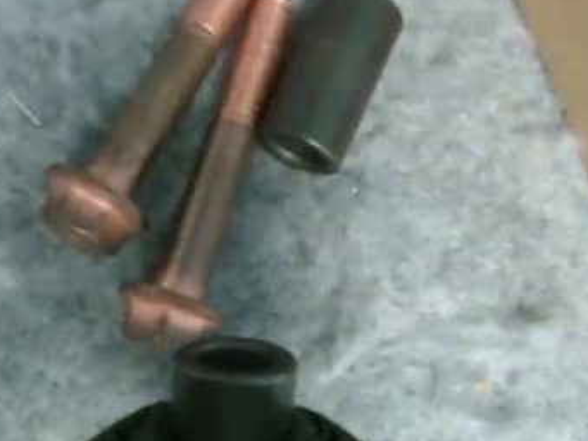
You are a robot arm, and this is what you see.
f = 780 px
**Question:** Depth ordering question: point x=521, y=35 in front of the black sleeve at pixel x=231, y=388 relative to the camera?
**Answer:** No

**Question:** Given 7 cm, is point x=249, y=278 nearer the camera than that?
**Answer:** No

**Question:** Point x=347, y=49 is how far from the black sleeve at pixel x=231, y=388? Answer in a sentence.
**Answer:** Going straight from the black sleeve at pixel x=231, y=388 to point x=347, y=49 covers 7.5 cm.

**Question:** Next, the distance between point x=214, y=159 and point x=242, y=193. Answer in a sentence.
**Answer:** In the real scene, point x=214, y=159 and point x=242, y=193 are separated by 1.2 cm, point to point.

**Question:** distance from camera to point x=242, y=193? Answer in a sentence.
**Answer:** From the lens, point x=242, y=193 is about 15.9 cm away.

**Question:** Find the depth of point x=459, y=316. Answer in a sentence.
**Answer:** Point x=459, y=316 lies at roughly 16.7 cm from the camera.

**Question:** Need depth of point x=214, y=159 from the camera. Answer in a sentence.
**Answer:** Looking through the camera, point x=214, y=159 is about 15.0 cm away.

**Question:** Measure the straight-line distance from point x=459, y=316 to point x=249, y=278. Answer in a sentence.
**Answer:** The 3D distance between point x=459, y=316 and point x=249, y=278 comes to 4.7 cm.

